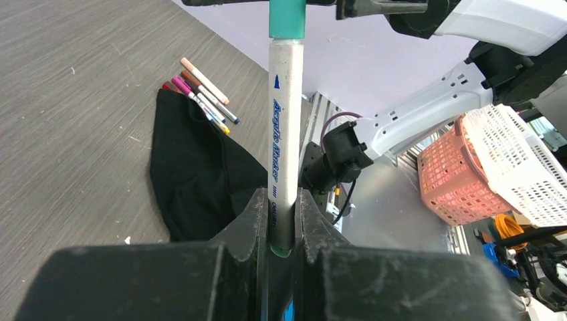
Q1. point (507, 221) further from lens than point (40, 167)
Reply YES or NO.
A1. YES.

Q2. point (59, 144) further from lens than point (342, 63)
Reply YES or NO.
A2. NO.

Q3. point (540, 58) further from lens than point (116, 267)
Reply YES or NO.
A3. YES.

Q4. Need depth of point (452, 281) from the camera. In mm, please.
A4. 32

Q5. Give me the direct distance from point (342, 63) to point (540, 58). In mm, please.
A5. 434

